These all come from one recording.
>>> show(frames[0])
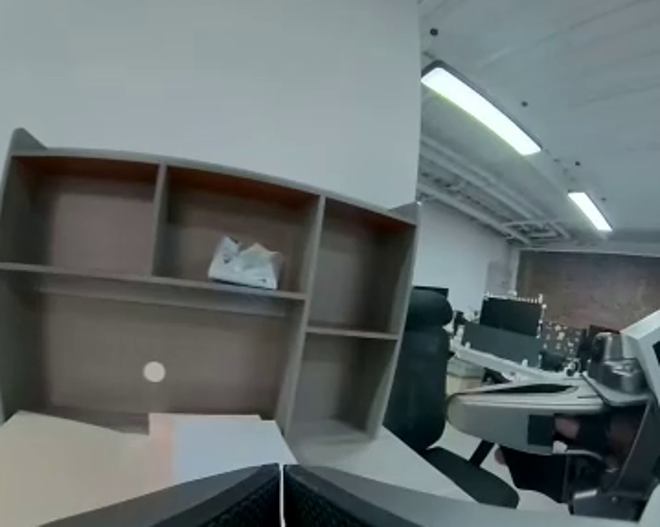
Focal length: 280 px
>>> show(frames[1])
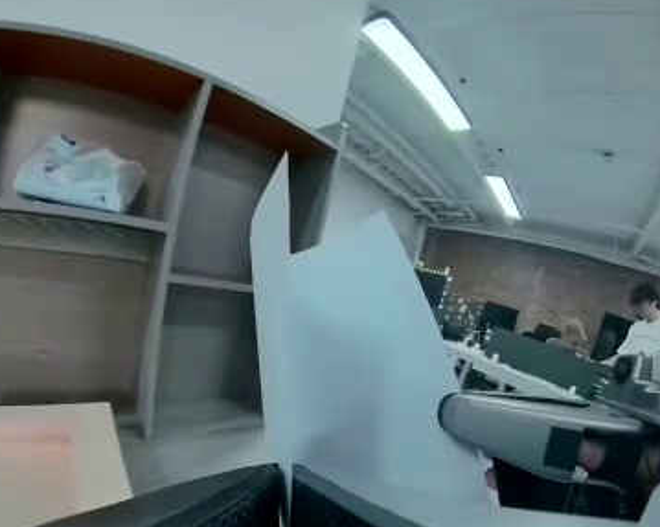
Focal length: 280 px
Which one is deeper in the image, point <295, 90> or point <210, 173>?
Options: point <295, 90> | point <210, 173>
point <295, 90>
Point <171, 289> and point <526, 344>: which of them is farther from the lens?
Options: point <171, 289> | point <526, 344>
point <526, 344>
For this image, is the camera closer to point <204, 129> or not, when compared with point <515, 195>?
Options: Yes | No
Yes
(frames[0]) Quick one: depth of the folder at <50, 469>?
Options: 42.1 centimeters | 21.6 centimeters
21.6 centimeters
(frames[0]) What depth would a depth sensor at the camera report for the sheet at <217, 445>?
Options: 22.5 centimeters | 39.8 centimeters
39.8 centimeters
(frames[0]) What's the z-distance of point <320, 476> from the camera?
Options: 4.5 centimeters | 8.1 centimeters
8.1 centimeters
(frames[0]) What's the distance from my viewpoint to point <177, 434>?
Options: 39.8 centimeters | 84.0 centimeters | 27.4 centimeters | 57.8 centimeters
39.8 centimeters
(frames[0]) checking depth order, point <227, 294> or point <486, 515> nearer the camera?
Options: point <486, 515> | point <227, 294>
point <486, 515>
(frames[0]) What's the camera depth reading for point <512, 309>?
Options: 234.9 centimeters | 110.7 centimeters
234.9 centimeters
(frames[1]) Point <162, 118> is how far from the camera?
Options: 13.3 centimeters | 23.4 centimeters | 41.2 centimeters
41.2 centimeters
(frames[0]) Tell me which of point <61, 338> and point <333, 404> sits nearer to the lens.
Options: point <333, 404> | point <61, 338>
point <61, 338>
